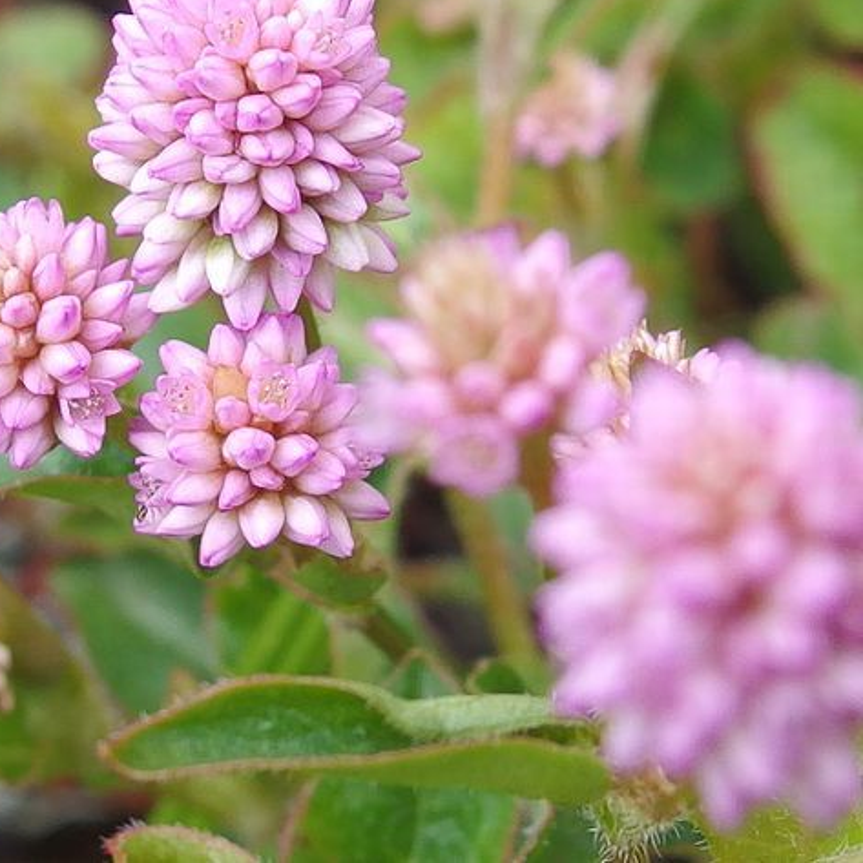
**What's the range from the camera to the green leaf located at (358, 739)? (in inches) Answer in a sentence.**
From the lens, the green leaf located at (358, 739) is about 2.9 in away.

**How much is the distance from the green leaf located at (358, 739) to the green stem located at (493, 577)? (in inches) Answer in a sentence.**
The vector from the green leaf located at (358, 739) to the green stem located at (493, 577) has a length of 1.0 in.

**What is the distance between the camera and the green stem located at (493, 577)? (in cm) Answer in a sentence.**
The green stem located at (493, 577) lies at roughly 9.7 cm from the camera.

